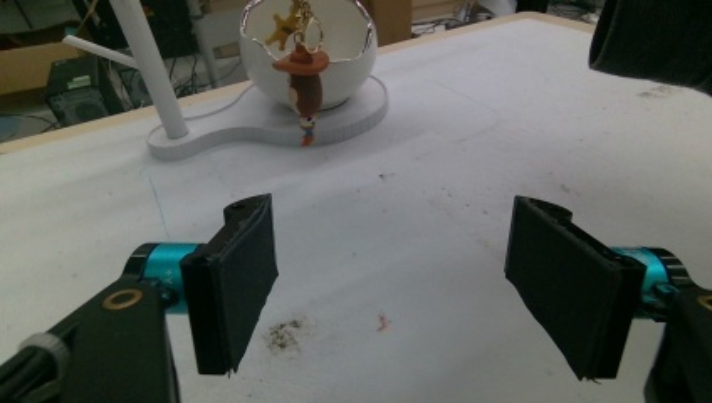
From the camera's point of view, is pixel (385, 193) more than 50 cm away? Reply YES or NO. NO
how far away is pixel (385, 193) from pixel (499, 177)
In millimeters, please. 101 mm
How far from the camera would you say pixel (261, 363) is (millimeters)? 192 mm
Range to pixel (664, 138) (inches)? 13.8 in
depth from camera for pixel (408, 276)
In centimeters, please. 23.3 cm
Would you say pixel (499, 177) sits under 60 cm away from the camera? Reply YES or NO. YES
